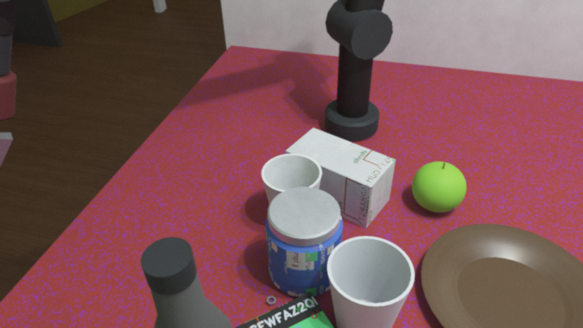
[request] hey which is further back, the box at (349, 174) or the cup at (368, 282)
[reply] the box
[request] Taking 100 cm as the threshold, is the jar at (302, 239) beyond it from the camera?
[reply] no
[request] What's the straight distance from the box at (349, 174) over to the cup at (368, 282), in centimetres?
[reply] 13.7 cm
